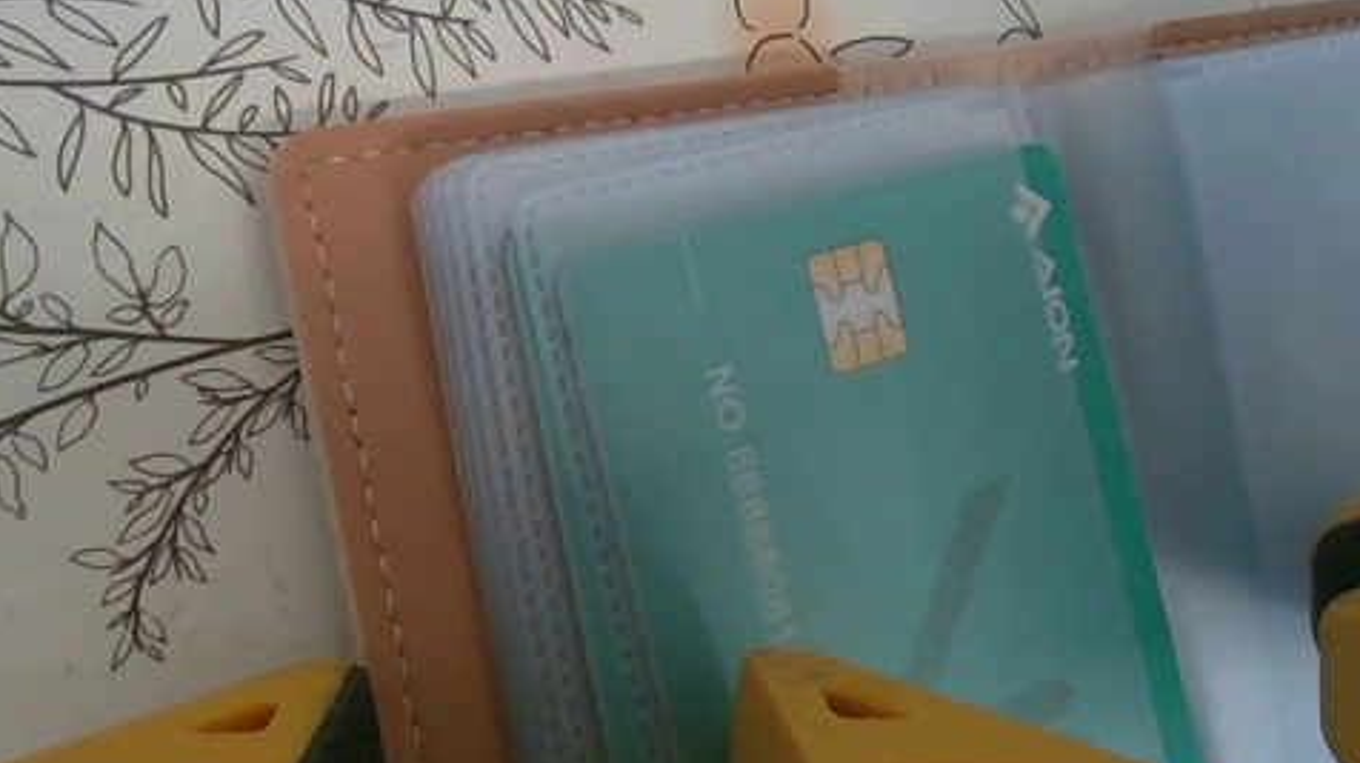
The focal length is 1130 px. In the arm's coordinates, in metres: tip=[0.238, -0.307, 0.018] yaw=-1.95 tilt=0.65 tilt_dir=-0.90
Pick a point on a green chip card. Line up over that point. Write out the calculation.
Green chip card: pixel (884, 435)
Where the gripper would land: (546, 708)
Gap right in the image ≈ 0.032 m
Gap up in the image ≈ 0.022 m
Image right, in the arm's axes = (cos(yaw), sin(yaw)) = (cos(-1.95), sin(-1.95)) = (-0.370, -0.929)
Image up, in the arm's axes = (-sin(yaw), cos(yaw)) = (0.929, -0.370)
Move = gap right · image right + gap up · image up = 0.032 · (-0.370, -0.929) + 0.022 · (0.929, -0.370) = (0.009, -0.038) m
Target = tip + move = (0.238, -0.307) + (0.009, -0.038) = (0.247, -0.345) m
Distance to move = √(0.009² + (-0.038)²) = 0.039 m
Already lined up (within 0.02 m)? 0.039 ≥ 0.02, so no
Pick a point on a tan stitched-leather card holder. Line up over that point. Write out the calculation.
Tan stitched-leather card holder: pixel (344, 467)
Where the gripper would land: (546, 708)
Gap right in the image ≈ -0.016 m
Gap up in the image ≈ 0.021 m
Image right, in the arm's axes = (cos(yaw), sin(yaw)) = (cos(-1.95), sin(-1.95)) = (-0.370, -0.929)
Image up, in the arm's axes = (-sin(yaw), cos(yaw)) = (0.929, -0.370)
Move = gap right · image right + gap up · image up = -0.016 · (-0.370, -0.929) + 0.021 · (0.929, -0.370) = (0.025, 0.007) m
Target = tip + move = (0.238, -0.307) + (0.025, 0.007) = (0.263, -0.300) m
Distance to move = √(0.025² + 0.007²) = 0.026 m
Already lined up (within 0.02 m)? 0.026 ≥ 0.02, so no
